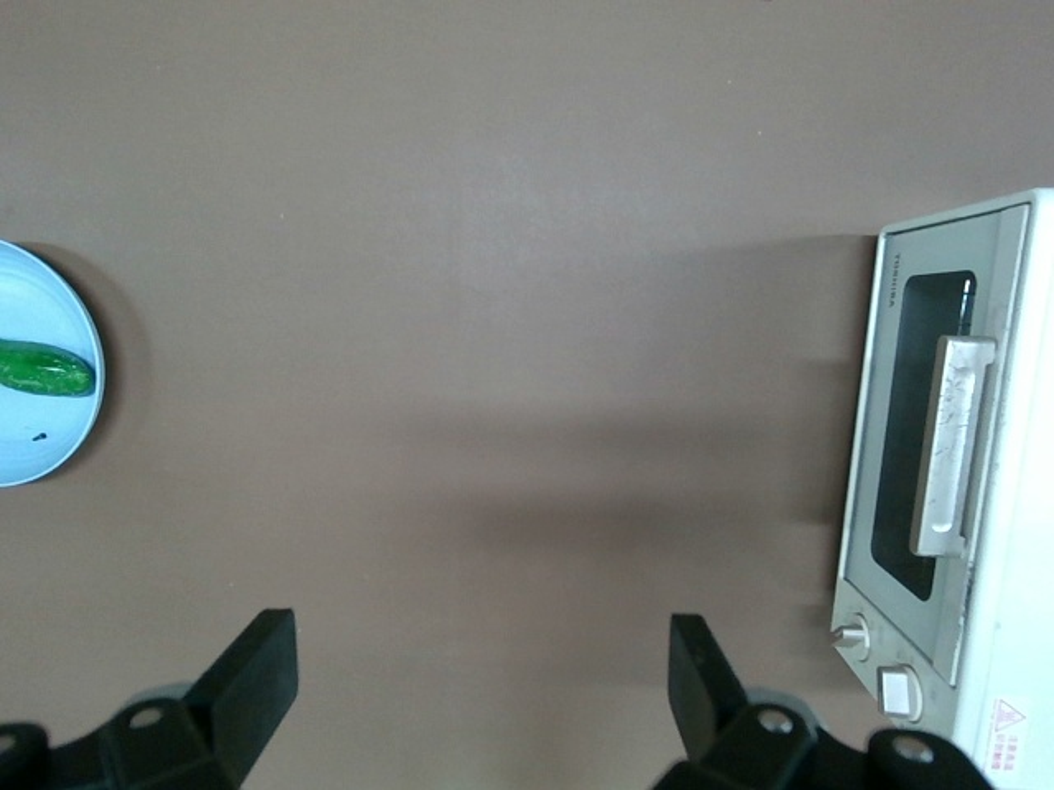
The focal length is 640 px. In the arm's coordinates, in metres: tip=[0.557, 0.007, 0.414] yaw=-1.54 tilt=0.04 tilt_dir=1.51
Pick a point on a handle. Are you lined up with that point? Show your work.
Handle: at (964, 357)
Where the gripper would land: (544, 397)
Error right in the image ≈ 0.251 m
Error up in the image ≈ 0.042 m
Image right, in the arm's axes = (cos(yaw), sin(yaw)) = (cos(-1.54), sin(-1.54)) = (0.031, -1.000)
Image up, in the arm's axes = (-sin(yaw), cos(yaw)) = (1.000, 0.031)
Move = error right × image right + error up × image up = 0.251 × (0.031, -1.000) + 0.042 × (1.000, 0.031) = (0.050, -0.250) m
Target = tip + move = (0.557, 0.007) + (0.050, -0.250) = (0.607, -0.243) m
Distance to move = √(0.050² + (-0.250)²) = 0.255 m
Lined up (within 0.02 m)? 0.255 ≥ 0.02, so no
